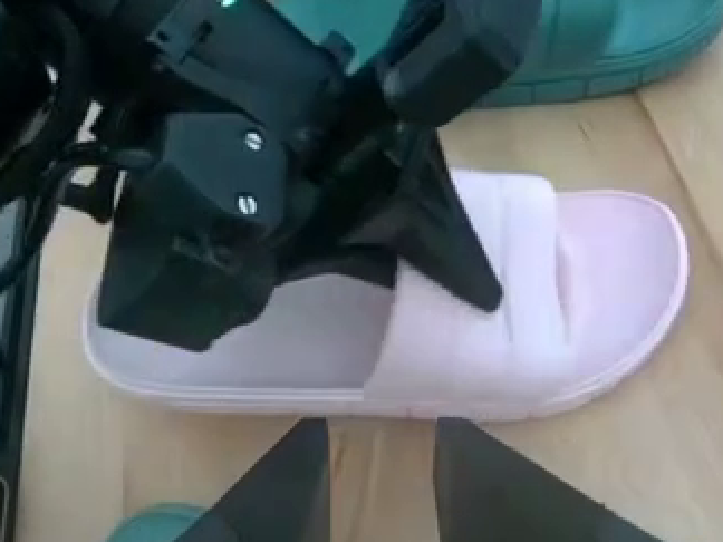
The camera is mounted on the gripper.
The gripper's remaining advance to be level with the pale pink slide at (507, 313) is 16 cm.
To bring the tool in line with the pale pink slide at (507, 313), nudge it right.
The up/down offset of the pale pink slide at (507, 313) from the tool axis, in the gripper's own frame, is 4 cm down.
